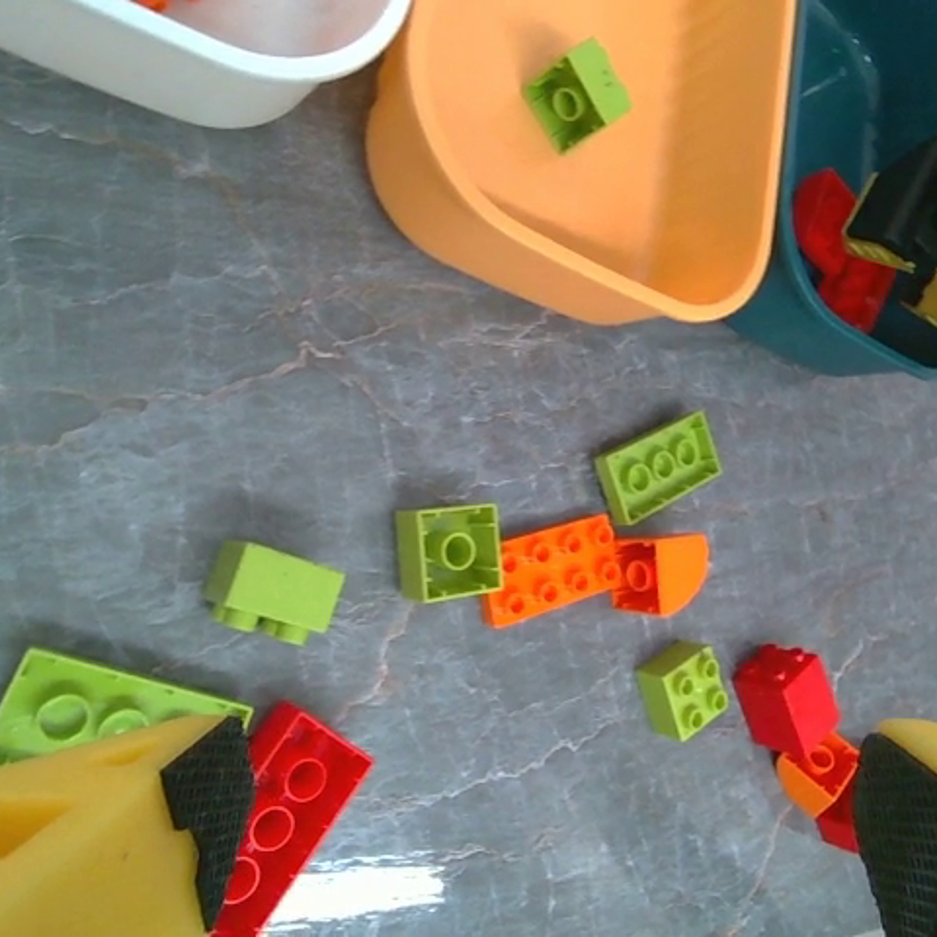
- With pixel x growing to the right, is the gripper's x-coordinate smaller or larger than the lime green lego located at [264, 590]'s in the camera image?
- Larger.
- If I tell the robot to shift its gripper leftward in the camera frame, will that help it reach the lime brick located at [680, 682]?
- No.
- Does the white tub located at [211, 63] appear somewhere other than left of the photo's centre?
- No.
